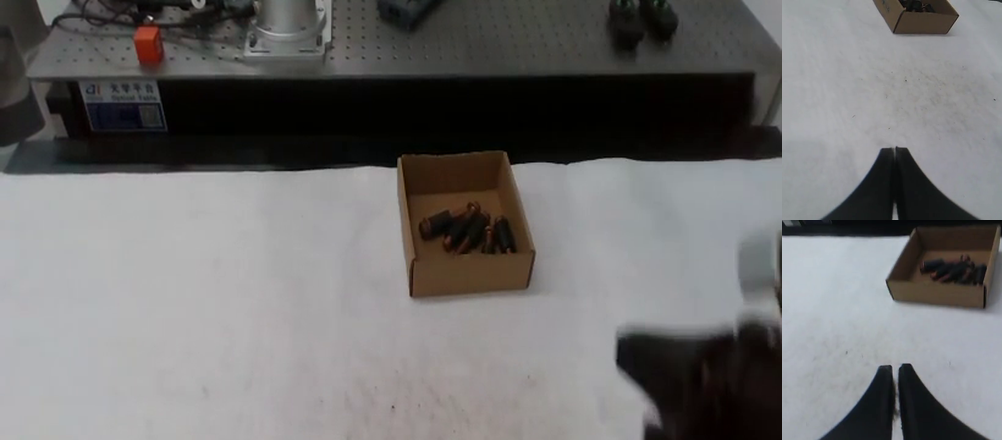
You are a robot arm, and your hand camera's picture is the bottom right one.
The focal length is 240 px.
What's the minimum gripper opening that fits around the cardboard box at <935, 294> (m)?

~0.154 m

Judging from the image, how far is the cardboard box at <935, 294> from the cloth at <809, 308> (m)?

~0.246 m

